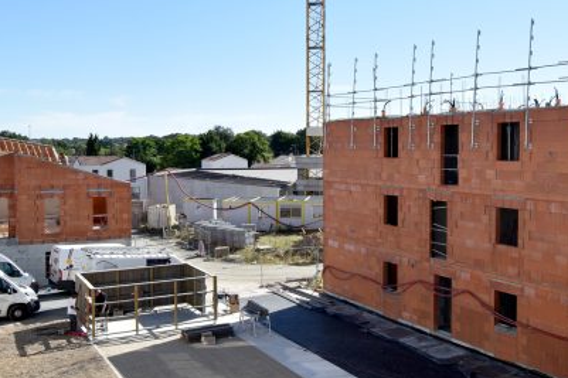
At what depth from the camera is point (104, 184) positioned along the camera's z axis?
29.9 metres

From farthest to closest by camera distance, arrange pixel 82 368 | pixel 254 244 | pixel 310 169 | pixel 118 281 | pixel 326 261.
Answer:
1. pixel 310 169
2. pixel 254 244
3. pixel 326 261
4. pixel 118 281
5. pixel 82 368

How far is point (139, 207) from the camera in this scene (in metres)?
47.5

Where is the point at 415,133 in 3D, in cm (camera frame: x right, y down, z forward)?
(413, -173, 2114)

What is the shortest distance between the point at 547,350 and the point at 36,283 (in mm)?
17770

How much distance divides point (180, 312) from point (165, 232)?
21155mm

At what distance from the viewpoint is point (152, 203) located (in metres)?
56.0

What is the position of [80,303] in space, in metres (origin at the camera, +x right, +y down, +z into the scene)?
(-6.14, 3.47, 21.52)

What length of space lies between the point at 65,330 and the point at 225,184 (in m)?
29.9

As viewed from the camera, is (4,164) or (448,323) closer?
(448,323)

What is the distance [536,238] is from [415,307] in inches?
225

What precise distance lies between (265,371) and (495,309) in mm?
6270

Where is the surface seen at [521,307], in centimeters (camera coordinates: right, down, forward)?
(604, 303, 1701)

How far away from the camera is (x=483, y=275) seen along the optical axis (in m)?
18.3

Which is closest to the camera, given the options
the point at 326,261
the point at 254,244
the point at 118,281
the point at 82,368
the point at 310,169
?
the point at 82,368

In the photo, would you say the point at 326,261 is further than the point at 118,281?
Yes

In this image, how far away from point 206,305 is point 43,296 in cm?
693

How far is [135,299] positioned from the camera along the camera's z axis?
21062 millimetres

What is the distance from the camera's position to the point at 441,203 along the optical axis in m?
20.4

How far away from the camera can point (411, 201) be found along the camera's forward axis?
21.4 m

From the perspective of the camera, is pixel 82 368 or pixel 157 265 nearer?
pixel 82 368

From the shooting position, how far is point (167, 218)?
44.2 m

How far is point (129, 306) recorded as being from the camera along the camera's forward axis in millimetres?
22128
